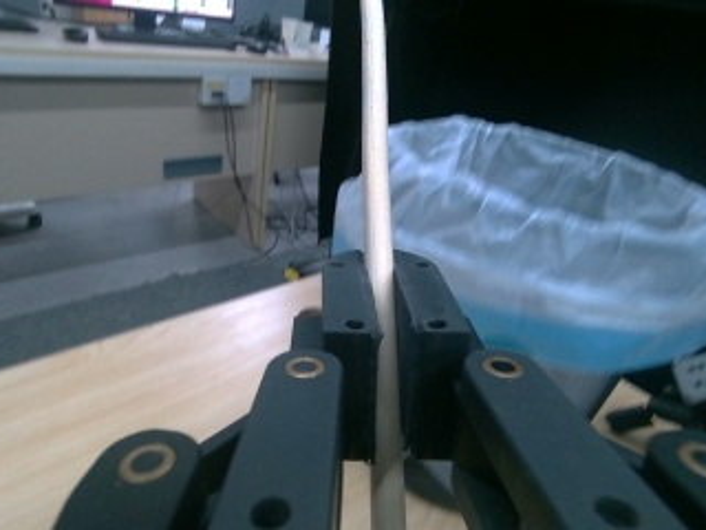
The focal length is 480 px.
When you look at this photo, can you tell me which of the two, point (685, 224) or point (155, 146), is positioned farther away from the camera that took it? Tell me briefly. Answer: Point (155, 146) is further.
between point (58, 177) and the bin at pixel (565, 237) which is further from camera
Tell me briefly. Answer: Point (58, 177).
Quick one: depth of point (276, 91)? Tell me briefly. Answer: 1.65 m or so.
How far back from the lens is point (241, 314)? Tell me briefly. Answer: The depth is 0.58 m.
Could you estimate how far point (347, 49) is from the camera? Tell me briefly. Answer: Its depth is about 1.42 m.
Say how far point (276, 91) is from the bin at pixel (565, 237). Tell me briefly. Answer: ~1.56 m
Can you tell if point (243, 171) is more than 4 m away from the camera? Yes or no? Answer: No.
